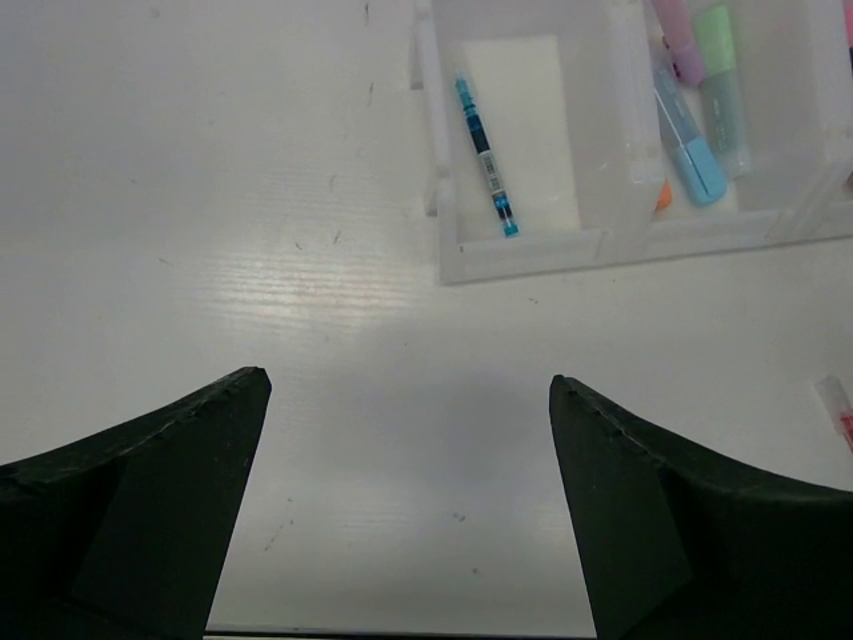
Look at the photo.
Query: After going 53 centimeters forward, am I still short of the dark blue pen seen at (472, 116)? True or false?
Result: False
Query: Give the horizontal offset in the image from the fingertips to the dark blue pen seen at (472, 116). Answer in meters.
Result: My estimate is 0.04 meters to the right.
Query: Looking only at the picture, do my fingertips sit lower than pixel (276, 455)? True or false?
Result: False.
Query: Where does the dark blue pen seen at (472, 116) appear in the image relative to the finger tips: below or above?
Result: In the image, the dark blue pen seen at (472, 116) is above the finger tips.
